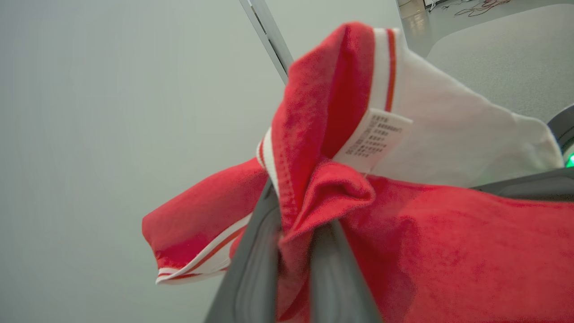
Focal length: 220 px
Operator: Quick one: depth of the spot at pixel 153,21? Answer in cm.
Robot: 41.6
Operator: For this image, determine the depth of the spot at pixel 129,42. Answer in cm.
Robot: 39.4
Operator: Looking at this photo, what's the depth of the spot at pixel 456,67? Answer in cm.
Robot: 76.4
